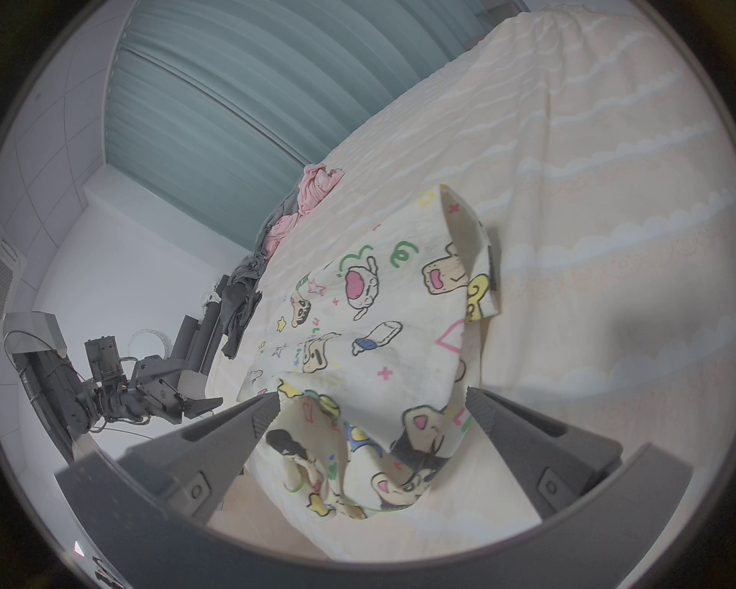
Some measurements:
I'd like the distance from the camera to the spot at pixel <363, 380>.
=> 11.1 cm
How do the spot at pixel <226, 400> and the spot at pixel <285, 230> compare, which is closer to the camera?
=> the spot at pixel <226, 400>
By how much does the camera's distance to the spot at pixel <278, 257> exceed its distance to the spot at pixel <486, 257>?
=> 52.3 cm
